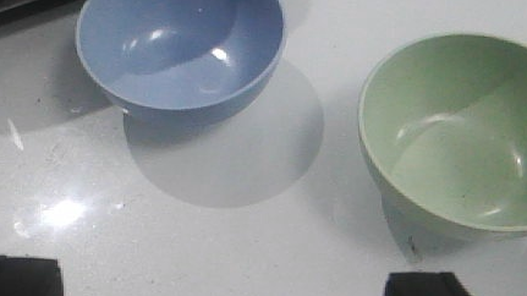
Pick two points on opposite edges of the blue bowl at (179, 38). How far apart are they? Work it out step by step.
Actual span ≈ 13.0 cm
Edges: (76, 39), (283, 39)
Span in the image = 283 − 76 = 207 px
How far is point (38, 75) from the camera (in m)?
0.44
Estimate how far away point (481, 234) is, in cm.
30.7
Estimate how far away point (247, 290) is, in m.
0.35
